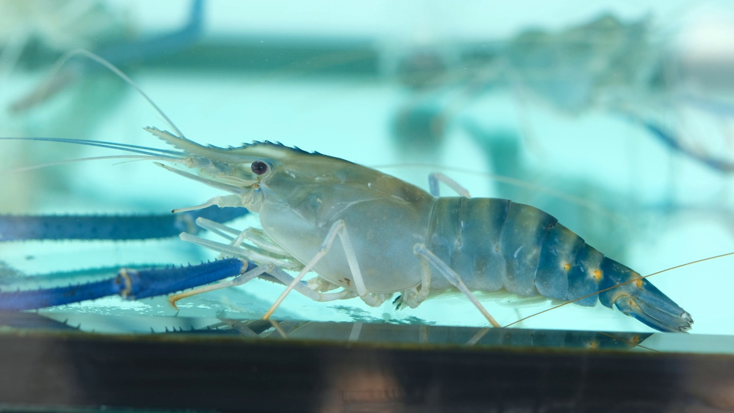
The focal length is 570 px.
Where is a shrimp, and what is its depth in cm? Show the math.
Location: (401, 238)
Endpoints: (159, 163), (688, 313)
Span in pixels = √((688 − 159)² + (313 − 163)²) = 550 px
True span ≈ 19.0 cm
Distance = focal length × true span ÷ span in pixels = 570 × 19.0 ÷ 550 = 19.7 cm
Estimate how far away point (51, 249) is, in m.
0.244
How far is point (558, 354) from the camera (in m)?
0.141
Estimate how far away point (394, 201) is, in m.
0.198
